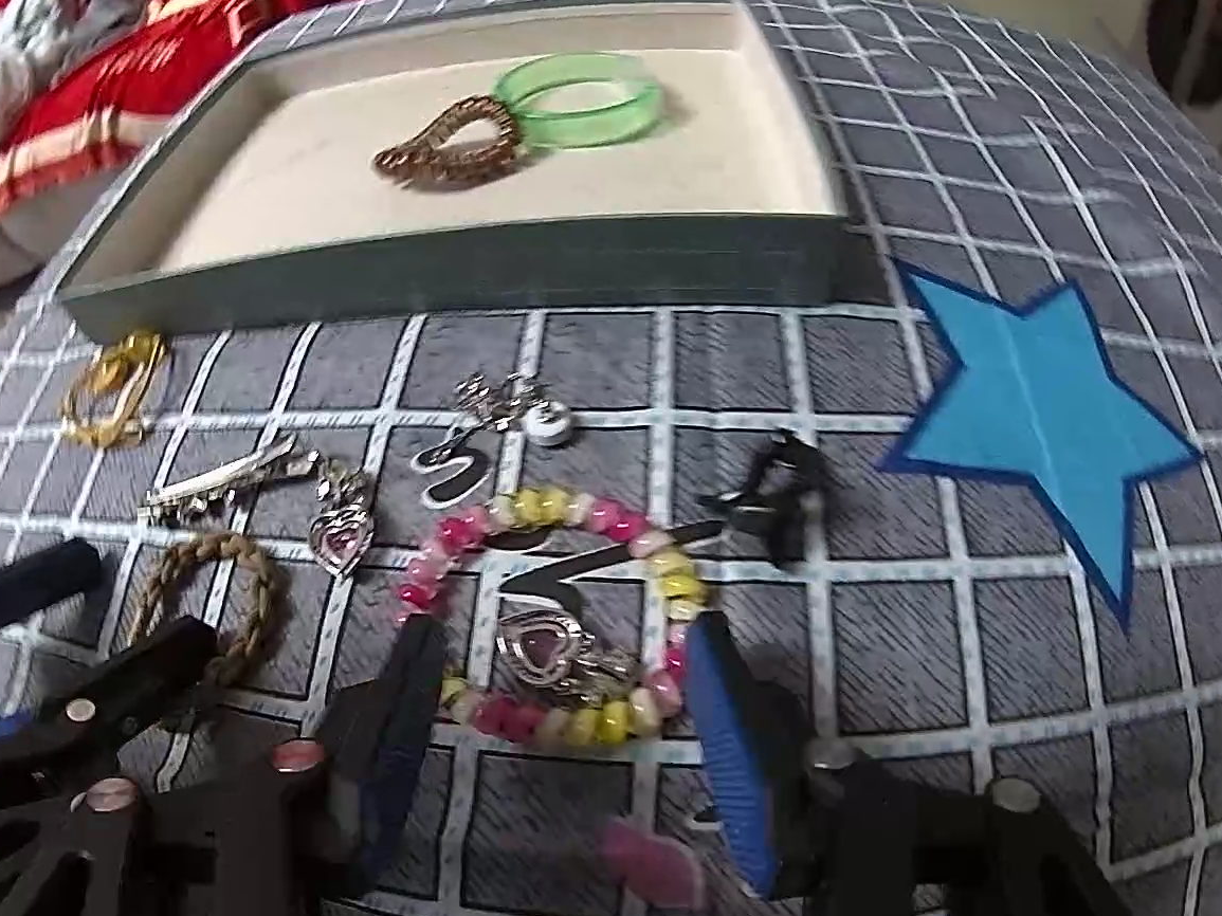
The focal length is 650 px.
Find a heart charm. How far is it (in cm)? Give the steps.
Pixel: (340, 536)
Opposite edges: (321, 565), (358, 504)
Size in pixels = √((358 - 321)² + (565 - 504)²) = 71 px
Physical size ≈ 1.9 cm
Depth = focal length · physical size / size in pixels = 650 · 1.9 / 71 = 17.4 cm
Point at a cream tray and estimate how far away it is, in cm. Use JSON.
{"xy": [262, 216], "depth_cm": 24.9}
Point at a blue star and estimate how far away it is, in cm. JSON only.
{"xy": [1033, 407], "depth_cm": 16.0}
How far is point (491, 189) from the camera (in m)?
0.23
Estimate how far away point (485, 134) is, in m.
0.26
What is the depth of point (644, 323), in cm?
19.1
